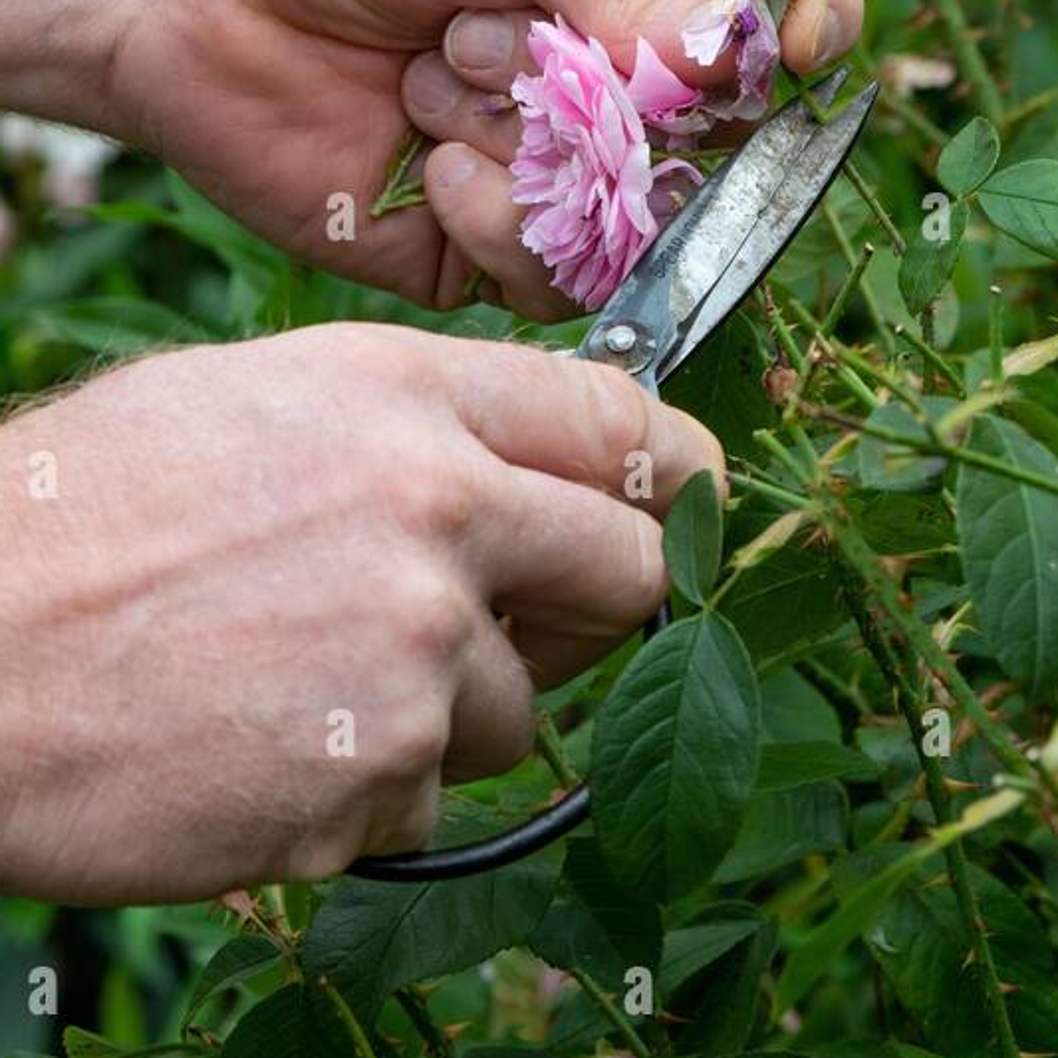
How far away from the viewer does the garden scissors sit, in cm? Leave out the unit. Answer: 79.0
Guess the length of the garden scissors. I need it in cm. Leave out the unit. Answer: 16.7
